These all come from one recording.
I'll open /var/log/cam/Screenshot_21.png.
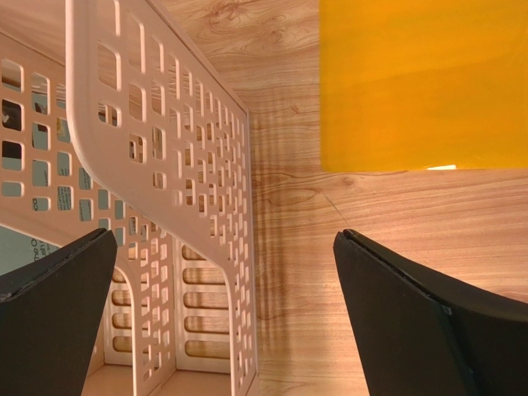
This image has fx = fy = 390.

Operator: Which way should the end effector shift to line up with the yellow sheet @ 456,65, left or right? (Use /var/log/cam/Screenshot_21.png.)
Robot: right
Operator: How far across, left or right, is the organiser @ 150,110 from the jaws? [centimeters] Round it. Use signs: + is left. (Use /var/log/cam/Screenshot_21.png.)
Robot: 3
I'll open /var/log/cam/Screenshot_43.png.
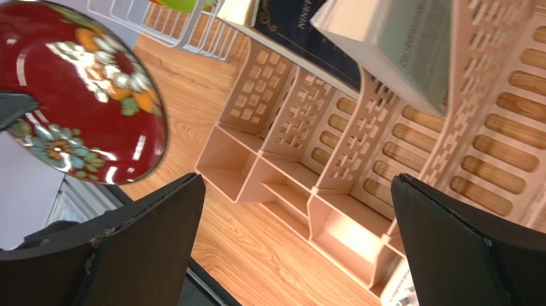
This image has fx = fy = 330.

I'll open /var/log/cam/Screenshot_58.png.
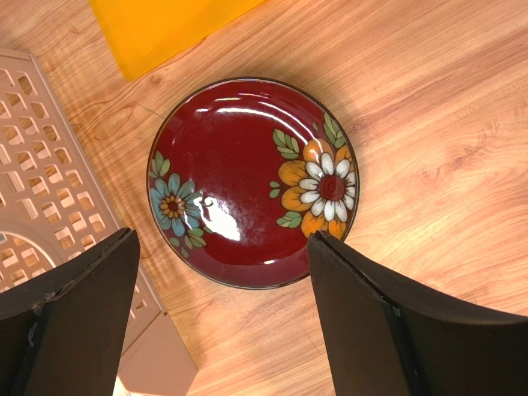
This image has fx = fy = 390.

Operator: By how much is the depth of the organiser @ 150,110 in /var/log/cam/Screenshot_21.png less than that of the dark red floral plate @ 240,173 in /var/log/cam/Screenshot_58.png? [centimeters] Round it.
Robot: 13
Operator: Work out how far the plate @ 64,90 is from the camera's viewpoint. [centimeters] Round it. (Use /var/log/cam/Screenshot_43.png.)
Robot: 27
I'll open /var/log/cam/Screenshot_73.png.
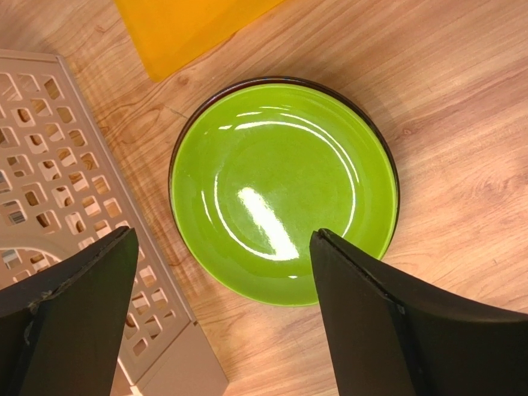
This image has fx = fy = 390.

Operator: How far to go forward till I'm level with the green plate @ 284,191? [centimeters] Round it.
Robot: 9
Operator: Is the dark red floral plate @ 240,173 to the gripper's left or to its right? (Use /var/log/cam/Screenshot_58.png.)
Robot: right
